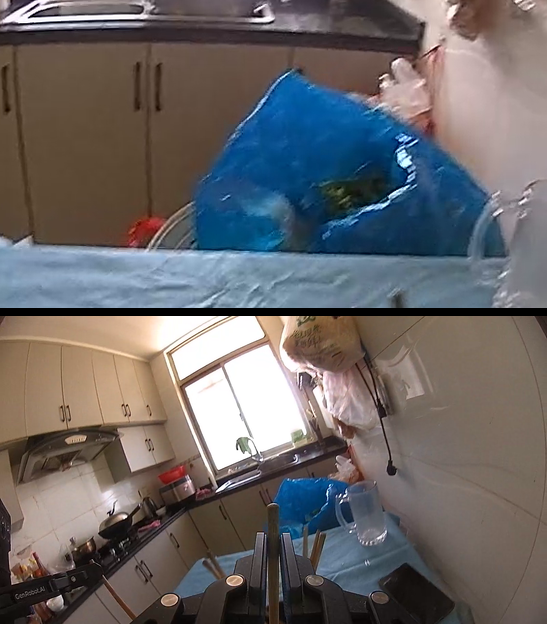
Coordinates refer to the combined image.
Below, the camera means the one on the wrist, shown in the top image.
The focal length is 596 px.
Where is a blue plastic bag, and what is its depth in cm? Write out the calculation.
Position in the image: (329, 178)
Edge pixels: (215, 159), (463, 168)
Apparent span = sqrt((463 - 215)^2 + (168 - 159)^2) = 248 px
Real span ≈ 38.6 cm
Depth = focal length * real span / apparent span = 596 * 38.6 / 248 = 92.8 cm
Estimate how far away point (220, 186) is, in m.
0.838
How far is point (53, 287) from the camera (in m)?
0.572
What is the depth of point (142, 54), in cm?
140.1
